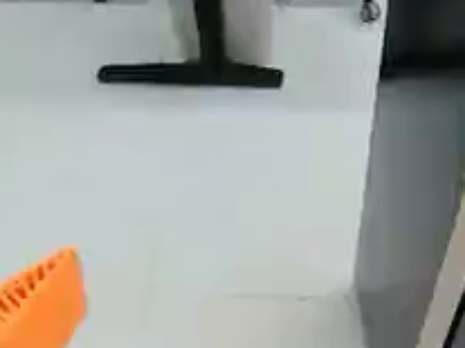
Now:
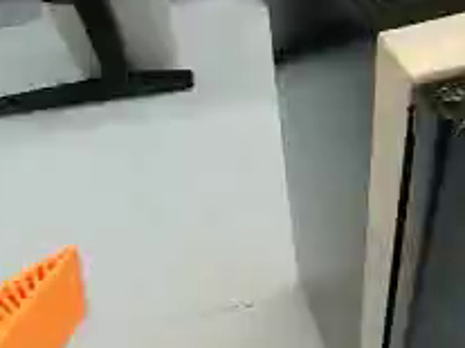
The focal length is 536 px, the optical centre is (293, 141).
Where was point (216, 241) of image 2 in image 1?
[281, 233]
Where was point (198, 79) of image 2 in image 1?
[287, 80]
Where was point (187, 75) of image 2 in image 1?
[278, 74]
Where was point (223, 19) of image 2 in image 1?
[321, 28]
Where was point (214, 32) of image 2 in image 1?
[310, 39]
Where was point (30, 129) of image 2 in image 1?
[128, 100]
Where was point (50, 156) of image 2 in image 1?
[142, 125]
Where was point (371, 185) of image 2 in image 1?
out of view
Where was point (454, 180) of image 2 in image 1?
out of view
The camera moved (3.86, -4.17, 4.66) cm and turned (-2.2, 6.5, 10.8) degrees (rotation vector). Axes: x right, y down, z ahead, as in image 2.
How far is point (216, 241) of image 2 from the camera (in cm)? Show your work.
Same point in image 1: (281, 233)
Lens distortion: small
With the camera's turn undone = (281, 233) rotated by (2.2, -6.5, -10.8) degrees = (236, 219)
Shift in y = 219 - 241 = -22 px
Pixels from centre = 219 - 141 = 78 px
Depth = (focal length · move down - pixels from centre · move ahead) / shift = (536 · (-4.17) - 78 · 4.66) / (-22) = (-2235.12 - 363.48) / (-22) = -2598.6 / (-22) = 118.1 cm
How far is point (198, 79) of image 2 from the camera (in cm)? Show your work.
Same point in image 1: (287, 80)
Lens distortion: small
With the camera's turn undone = (287, 80) rotated by (2.2, -6.5, -10.8) degrees = (213, 67)
Shift in x = 213 - 198 = 15 px
Pixels from centre = 213 - 293 = -80 px
Depth = (focal length · move right - pixels from centre · move ahead) / shift = (536 · 3.86 - (-80) · 4.66) / 15 = (2068.96 - (-372.8)) / 15 = 2441.76 / 15 = 162.8 cm
